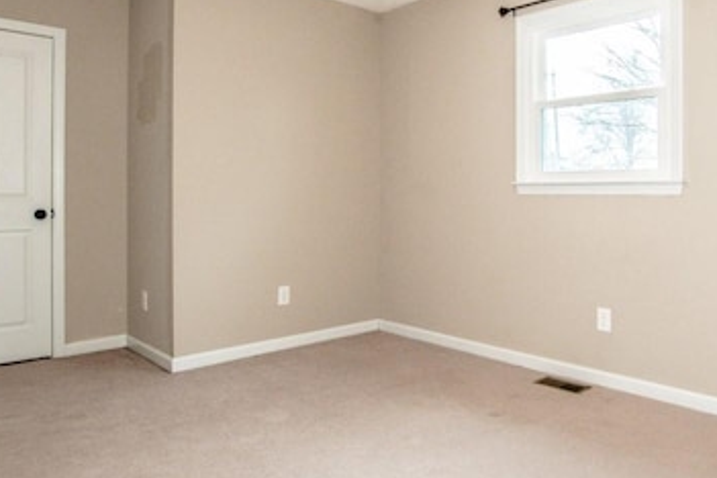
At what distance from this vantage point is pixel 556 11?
3269mm

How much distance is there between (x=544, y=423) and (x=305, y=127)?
2.64 meters

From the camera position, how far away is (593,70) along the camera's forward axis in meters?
3.19

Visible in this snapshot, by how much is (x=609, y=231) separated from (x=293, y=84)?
95.7 inches

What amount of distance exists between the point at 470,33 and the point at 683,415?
8.73ft

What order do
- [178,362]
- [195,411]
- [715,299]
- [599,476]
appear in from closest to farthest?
1. [599,476]
2. [715,299]
3. [195,411]
4. [178,362]

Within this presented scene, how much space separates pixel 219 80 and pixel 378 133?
52.1 inches

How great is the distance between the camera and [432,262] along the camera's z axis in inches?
170

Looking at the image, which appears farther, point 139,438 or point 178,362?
point 178,362

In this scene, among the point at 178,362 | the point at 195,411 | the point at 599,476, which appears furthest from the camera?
the point at 178,362

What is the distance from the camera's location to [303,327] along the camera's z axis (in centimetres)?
443

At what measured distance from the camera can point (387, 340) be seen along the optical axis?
14.7 ft

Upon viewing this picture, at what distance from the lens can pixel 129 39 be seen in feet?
14.6

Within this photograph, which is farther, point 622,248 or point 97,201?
point 97,201

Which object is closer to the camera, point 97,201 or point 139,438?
point 139,438

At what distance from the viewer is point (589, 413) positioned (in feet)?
9.23

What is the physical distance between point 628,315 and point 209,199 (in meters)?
2.65

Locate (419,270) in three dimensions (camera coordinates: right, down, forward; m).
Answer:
(0.48, 0.23, 4.41)

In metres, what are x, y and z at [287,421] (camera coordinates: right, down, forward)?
(-0.31, 0.85, 2.99)

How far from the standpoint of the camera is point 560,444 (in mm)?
2508

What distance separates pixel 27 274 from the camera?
14.2ft

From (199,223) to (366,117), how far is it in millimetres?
1528

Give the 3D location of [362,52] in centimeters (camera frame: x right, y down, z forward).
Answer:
(5, -148, 460)
